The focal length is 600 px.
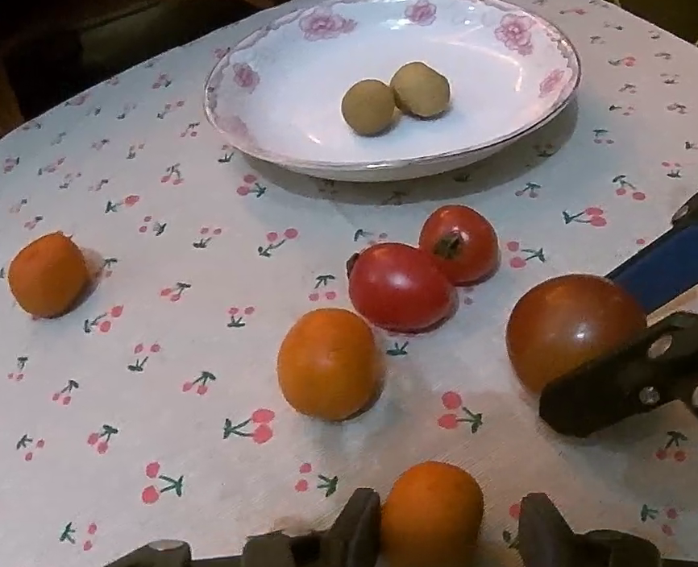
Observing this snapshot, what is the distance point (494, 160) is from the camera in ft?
0.87

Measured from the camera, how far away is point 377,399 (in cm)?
18.9

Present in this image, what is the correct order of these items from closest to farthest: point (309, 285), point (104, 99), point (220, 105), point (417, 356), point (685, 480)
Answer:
point (685, 480) < point (417, 356) < point (309, 285) < point (220, 105) < point (104, 99)

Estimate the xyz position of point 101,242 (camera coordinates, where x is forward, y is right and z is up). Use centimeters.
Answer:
(26.6, -11.7, 2.2)

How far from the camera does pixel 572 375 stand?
0.14 meters

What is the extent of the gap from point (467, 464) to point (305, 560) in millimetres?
77

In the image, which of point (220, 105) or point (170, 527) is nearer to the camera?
point (170, 527)

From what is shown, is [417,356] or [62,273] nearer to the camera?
[417,356]

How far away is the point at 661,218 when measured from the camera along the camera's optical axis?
22.8 centimetres

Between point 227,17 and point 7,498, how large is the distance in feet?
1.27

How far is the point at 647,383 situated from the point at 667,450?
0.05 meters

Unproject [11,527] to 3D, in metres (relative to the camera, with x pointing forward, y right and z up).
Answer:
(0.172, -0.121, -0.078)

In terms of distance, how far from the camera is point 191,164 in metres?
0.30

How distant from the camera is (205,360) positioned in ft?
0.69

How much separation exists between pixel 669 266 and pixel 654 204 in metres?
0.09

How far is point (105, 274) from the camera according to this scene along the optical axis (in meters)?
0.25

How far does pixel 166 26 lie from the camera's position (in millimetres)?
442

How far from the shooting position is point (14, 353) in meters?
0.23

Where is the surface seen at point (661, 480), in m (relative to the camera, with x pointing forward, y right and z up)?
(0.153, 0.092, -0.057)

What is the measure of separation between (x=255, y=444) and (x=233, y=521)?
2.7cm

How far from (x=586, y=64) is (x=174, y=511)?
1.032 ft

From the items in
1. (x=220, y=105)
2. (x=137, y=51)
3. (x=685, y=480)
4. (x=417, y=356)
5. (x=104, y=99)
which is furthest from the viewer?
(x=137, y=51)

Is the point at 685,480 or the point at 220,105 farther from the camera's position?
the point at 220,105
